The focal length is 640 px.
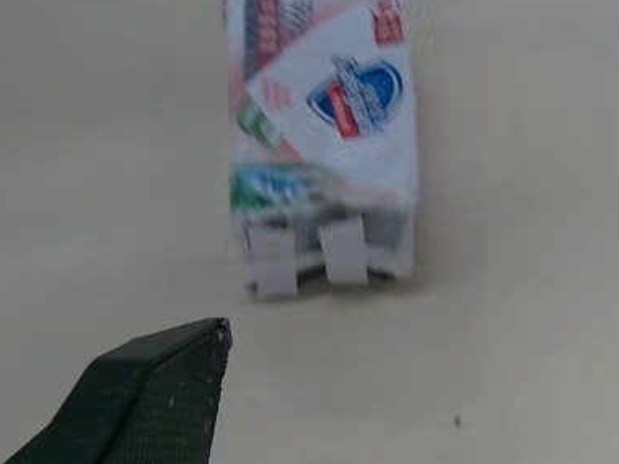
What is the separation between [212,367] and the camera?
3.75 inches

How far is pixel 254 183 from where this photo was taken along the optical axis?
0.170 metres

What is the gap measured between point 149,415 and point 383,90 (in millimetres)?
143

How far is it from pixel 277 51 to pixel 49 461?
0.165 m

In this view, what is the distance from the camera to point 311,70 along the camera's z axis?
0.202 meters

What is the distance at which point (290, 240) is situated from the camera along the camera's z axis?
6.75 inches

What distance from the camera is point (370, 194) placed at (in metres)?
0.166

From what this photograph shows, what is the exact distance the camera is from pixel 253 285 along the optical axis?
183mm

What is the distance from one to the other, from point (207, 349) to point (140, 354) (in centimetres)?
1.6

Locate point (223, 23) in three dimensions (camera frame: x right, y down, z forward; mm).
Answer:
(-33, -81, 264)

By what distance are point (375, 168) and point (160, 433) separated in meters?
0.112

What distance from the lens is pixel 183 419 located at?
82mm

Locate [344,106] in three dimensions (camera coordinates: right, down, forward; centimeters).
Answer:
(1.1, -3.6, 19.0)

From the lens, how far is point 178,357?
8.0 cm

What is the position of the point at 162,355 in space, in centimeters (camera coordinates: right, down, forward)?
(-1.7, 1.5, 7.7)

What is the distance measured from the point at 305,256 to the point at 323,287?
0.044ft

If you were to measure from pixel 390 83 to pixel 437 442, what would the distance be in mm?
106

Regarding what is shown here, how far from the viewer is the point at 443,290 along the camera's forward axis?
0.586 feet
